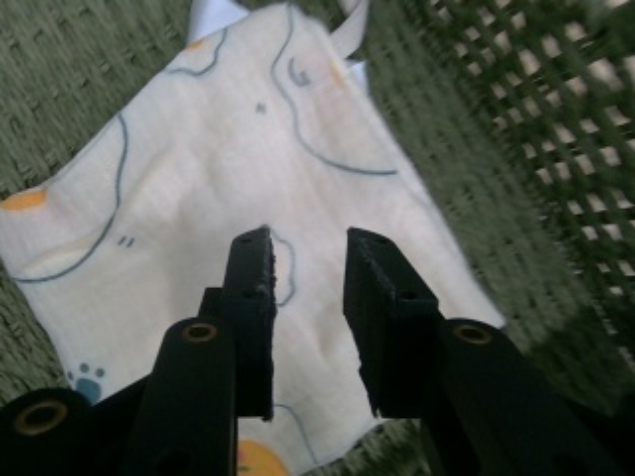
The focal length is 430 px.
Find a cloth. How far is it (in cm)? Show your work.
Position in the image: (249, 143)
Edge pixels: (68, 375), (408, 159)
Size in pixels = √((408 - 68)² + (375 - 159)²) = 403 px
Physical size ≈ 14.9 cm
Depth = focal length · physical size / size in pixels = 430 · 14.9 / 403 = 15.9 cm
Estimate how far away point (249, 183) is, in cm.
15.9
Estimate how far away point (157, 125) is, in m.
0.152
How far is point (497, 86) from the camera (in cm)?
16.9
